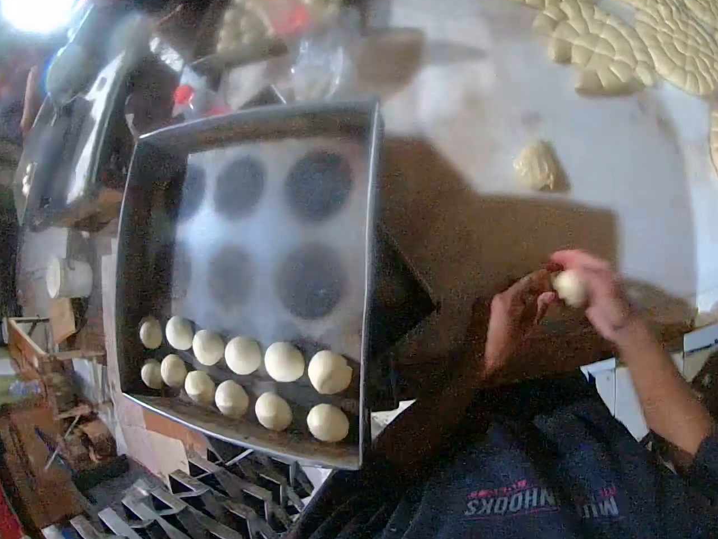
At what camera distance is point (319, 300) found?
0.400 metres

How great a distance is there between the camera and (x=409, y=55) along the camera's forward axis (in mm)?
557

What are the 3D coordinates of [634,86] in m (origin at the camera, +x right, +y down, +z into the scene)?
(0.495, -0.350, 0.424)

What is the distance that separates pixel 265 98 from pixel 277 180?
12.10 inches

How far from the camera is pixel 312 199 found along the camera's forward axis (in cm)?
41.6

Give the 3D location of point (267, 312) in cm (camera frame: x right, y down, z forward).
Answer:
(-11.6, 5.3, 42.0)

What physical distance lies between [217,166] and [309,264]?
213mm

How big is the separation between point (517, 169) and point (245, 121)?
0.421 metres

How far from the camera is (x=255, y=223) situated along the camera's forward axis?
43.8 centimetres

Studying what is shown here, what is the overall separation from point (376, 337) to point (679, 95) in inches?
29.11

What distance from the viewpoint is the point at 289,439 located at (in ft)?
1.244

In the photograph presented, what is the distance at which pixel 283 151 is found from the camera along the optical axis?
17.00 inches

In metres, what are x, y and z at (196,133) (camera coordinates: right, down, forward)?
(-0.267, -0.202, 0.471)

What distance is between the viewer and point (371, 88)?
57.1cm

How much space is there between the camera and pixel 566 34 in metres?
0.460

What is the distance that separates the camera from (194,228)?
46.6cm
